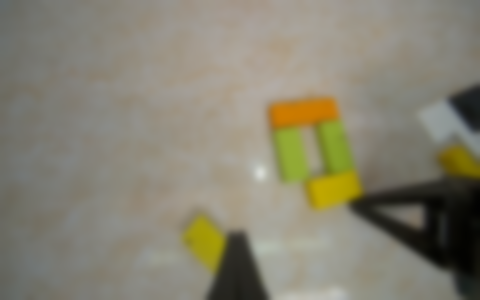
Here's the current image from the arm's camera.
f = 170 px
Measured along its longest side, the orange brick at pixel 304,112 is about 89mm.
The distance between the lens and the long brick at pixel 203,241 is 168mm.
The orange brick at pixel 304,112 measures 30mm across.
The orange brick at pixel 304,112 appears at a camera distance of 210mm.
